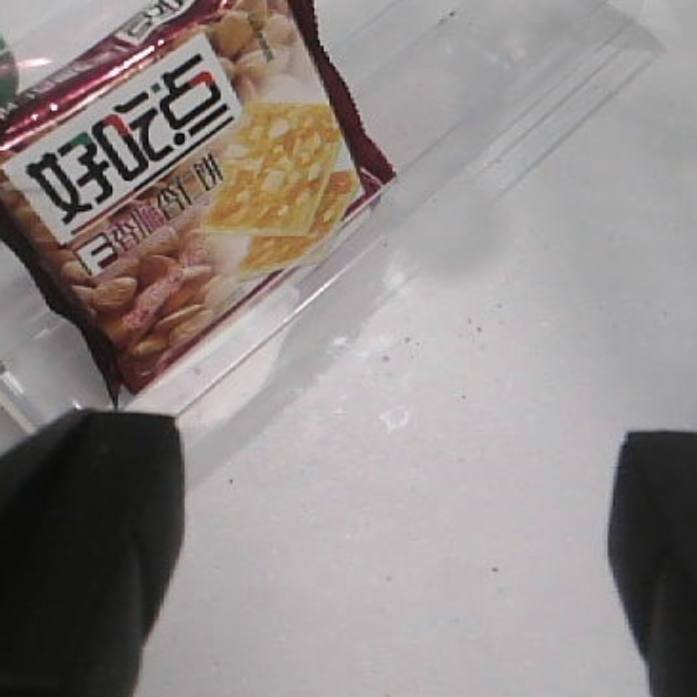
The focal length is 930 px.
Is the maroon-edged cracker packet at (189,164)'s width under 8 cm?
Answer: no
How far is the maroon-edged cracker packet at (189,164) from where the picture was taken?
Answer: It's roughly 0.330 m from the lens.
